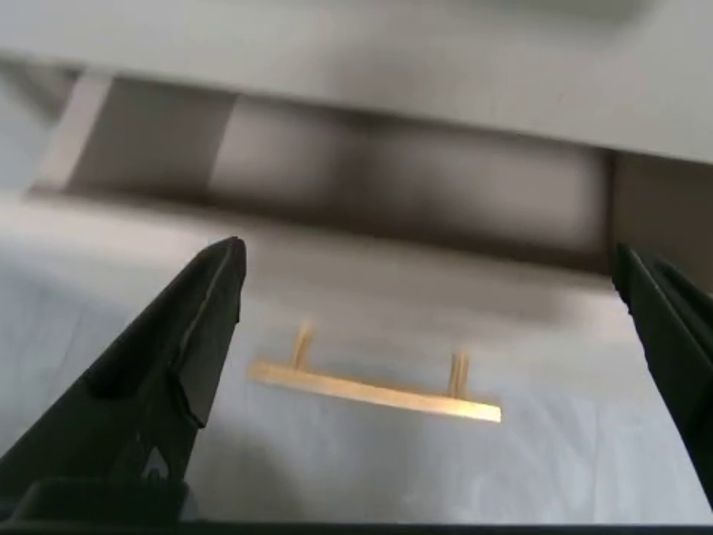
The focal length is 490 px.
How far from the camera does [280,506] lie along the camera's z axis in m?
0.657

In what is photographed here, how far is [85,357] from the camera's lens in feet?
2.408

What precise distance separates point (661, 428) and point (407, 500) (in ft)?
1.241

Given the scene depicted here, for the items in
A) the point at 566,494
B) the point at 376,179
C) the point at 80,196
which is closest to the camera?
the point at 80,196

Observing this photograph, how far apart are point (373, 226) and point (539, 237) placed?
0.450 feet

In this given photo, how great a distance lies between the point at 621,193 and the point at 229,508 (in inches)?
24.01

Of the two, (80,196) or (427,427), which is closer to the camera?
(80,196)

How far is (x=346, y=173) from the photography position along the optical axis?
407mm

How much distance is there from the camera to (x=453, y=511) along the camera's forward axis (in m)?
0.637

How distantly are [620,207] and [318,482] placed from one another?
520mm

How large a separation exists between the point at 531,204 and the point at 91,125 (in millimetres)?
311

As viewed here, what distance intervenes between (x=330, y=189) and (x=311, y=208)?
0.023 metres

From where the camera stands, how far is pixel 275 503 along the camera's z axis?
658 millimetres

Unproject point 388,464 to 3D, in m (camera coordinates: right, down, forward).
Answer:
(0.046, 0.270, 0.659)

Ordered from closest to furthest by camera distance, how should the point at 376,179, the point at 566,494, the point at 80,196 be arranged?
the point at 80,196 < the point at 376,179 < the point at 566,494

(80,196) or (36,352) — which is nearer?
(80,196)

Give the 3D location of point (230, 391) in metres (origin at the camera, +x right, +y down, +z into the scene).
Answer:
(-0.171, 0.172, 0.686)

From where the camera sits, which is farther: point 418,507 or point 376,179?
point 418,507

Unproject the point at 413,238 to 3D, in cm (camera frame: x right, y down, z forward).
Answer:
(4.8, -2.4, 39.3)

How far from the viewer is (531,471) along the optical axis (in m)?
0.645

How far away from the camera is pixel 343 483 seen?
656mm

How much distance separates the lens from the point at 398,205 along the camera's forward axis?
40.0 cm

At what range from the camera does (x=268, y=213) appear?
1.338 feet
